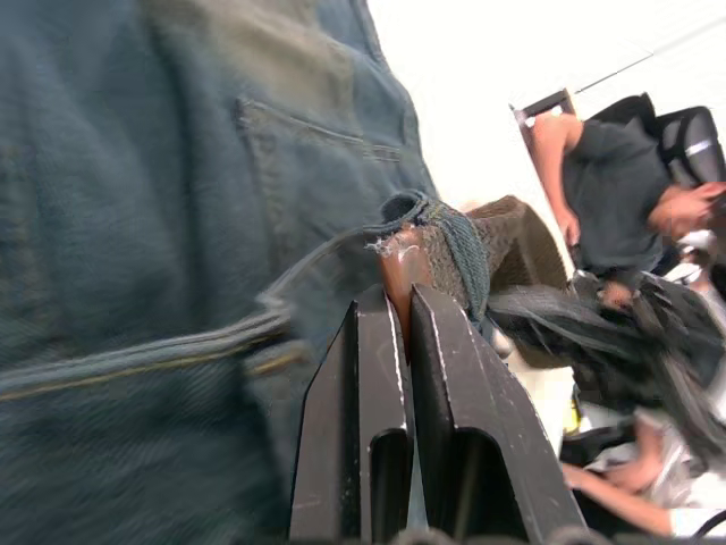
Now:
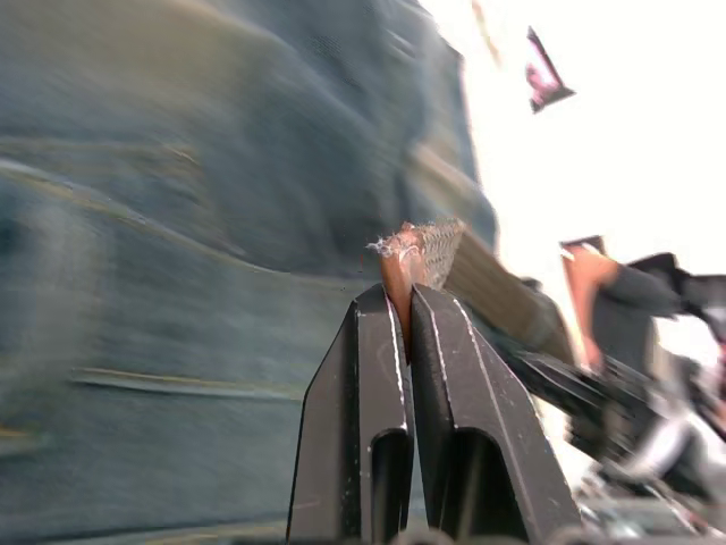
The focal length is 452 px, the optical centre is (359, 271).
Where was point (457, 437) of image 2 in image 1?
on the gripper
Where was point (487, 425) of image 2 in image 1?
on the gripper
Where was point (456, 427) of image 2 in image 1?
on the gripper
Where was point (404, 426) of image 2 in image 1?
on the gripper
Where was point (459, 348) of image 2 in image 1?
on the gripper
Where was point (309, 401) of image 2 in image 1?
on the gripper
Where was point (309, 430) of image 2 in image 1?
on the gripper
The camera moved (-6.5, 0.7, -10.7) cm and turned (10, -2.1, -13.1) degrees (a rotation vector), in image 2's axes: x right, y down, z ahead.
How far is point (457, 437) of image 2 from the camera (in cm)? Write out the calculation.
Same point in image 1: it moves with the camera, so can't triangulate
Estimated depth: about 6.0 cm
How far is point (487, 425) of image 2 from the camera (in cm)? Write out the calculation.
Same point in image 1: it moves with the camera, so can't triangulate
Estimated depth: about 6.0 cm
